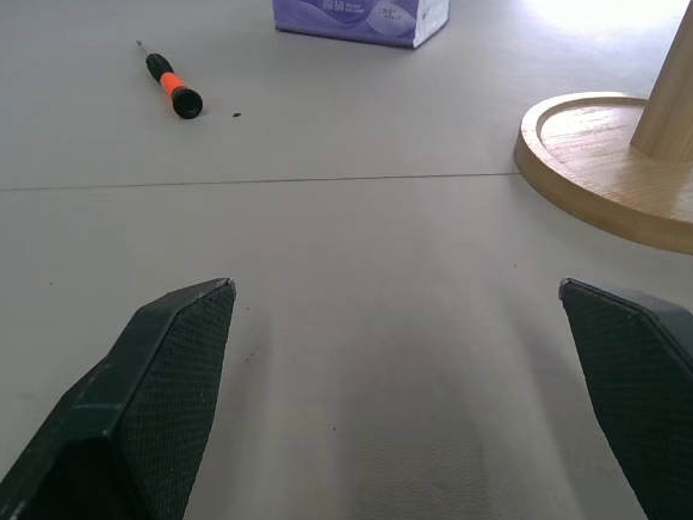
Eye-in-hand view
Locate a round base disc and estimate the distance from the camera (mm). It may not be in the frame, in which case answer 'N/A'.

(623,173), 194mm

